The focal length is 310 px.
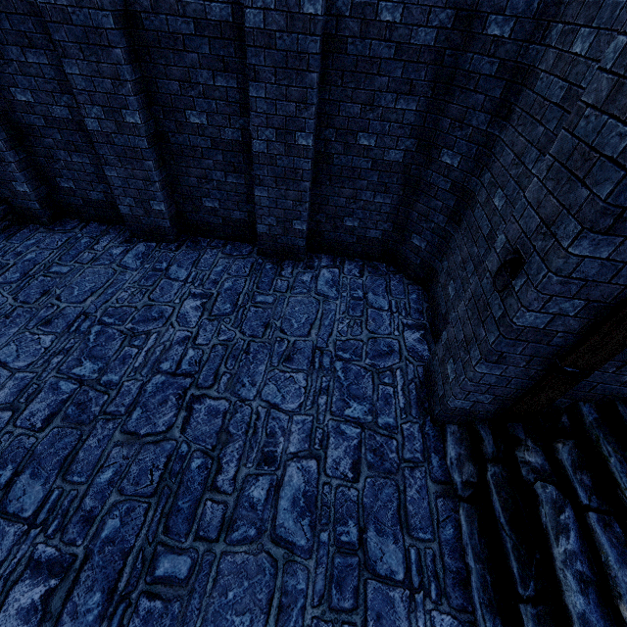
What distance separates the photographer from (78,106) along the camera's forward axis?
530cm

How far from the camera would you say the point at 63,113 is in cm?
541

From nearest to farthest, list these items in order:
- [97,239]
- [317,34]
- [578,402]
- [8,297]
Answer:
[578,402], [317,34], [8,297], [97,239]

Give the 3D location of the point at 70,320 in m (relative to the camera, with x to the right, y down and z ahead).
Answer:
(-3.88, 0.12, 5.00)

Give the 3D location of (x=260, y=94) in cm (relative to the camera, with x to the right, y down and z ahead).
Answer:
(-77, -316, 453)

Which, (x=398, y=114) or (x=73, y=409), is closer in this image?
(x=73, y=409)

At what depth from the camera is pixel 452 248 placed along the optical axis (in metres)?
5.21

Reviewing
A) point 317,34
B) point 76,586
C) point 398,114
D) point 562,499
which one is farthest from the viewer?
point 398,114

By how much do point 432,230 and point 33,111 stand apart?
286 inches

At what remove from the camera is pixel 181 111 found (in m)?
5.16

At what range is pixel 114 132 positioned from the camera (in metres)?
5.16

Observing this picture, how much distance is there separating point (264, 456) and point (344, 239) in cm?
440

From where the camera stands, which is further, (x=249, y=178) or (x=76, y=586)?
(x=249, y=178)

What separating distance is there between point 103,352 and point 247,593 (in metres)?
3.65

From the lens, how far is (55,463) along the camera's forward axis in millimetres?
3572

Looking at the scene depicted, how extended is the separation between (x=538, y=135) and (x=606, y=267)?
73.4 inches

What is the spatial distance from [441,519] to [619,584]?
143 cm

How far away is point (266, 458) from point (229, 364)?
4.87 ft

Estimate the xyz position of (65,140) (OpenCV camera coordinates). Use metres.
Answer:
(-4.55, -3.17, 5.74)

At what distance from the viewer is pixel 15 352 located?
453cm

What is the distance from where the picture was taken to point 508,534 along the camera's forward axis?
3.15 meters

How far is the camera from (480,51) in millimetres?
3988

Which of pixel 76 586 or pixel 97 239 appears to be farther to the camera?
pixel 97 239
